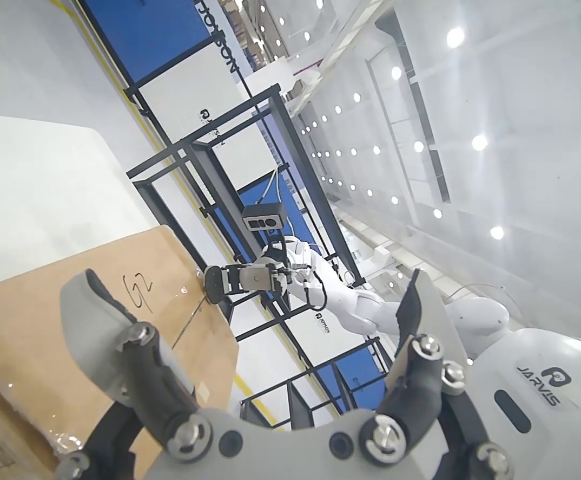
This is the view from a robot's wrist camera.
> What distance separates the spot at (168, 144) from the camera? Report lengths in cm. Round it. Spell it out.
two hundred eighty-four centimetres
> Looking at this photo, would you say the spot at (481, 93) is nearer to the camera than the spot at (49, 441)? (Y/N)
N
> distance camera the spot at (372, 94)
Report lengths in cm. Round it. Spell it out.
five hundred ten centimetres
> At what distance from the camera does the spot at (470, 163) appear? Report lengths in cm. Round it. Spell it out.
four hundred thirty-six centimetres
